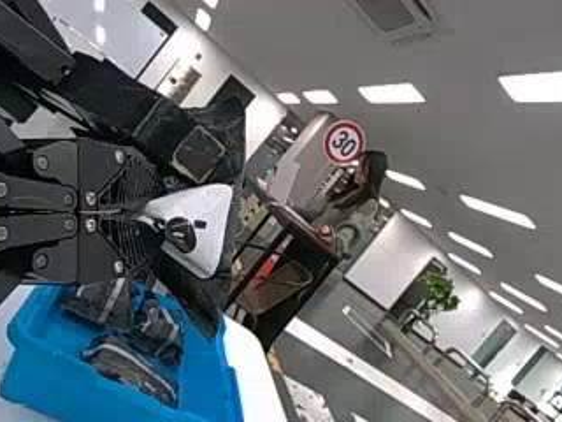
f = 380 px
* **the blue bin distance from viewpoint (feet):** 1
